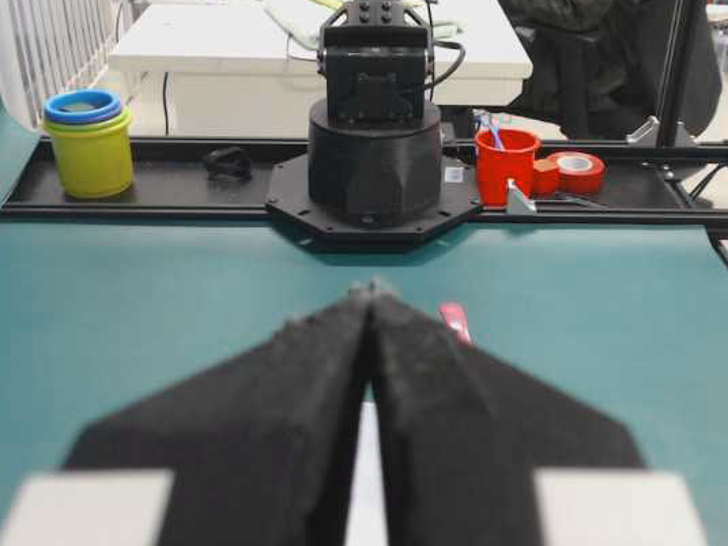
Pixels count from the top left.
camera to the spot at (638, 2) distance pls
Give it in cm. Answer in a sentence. It's about 178.8 centimeters away.
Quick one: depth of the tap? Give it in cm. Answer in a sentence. This image doesn't seem to have a tap in it.
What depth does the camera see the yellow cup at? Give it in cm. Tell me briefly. 79.2 centimeters from the camera.
